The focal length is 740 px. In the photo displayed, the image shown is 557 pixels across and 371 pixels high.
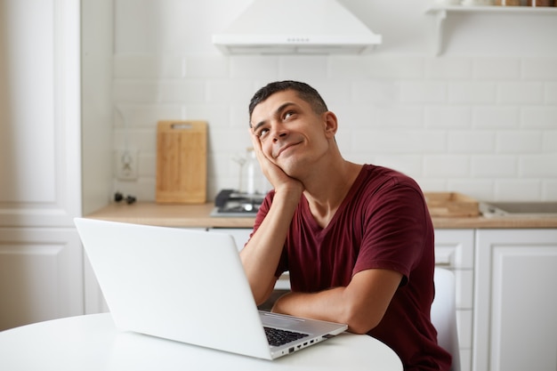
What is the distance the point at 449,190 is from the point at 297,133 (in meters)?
1.84

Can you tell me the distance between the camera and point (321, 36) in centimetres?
294

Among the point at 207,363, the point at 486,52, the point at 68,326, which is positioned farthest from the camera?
the point at 486,52

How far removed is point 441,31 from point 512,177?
75 centimetres

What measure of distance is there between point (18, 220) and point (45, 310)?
385 millimetres

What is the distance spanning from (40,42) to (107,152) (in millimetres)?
617

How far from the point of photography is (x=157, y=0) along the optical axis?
3.41m

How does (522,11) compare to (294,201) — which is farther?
(522,11)

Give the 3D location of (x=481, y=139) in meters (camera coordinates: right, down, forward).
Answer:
(0.94, -0.21, 3.42)

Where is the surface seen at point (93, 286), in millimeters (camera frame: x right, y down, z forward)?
(-743, 408, 2969)

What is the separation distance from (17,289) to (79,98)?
2.67 feet

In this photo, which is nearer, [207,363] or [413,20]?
[207,363]

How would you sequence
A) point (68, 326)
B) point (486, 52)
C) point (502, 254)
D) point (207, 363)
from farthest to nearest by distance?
point (486, 52) → point (502, 254) → point (68, 326) → point (207, 363)

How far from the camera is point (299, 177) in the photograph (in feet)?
5.92

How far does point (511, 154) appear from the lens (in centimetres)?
343

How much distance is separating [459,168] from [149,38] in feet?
5.12

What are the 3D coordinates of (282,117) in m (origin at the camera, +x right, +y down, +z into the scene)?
(0.01, -0.16, 1.79)

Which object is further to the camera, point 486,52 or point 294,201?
point 486,52

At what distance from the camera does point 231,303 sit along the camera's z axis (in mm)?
1271

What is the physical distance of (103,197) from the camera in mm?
3279

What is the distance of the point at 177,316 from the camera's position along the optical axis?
4.50 ft

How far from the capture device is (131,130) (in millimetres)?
3451

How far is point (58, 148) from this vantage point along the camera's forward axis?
2961 millimetres
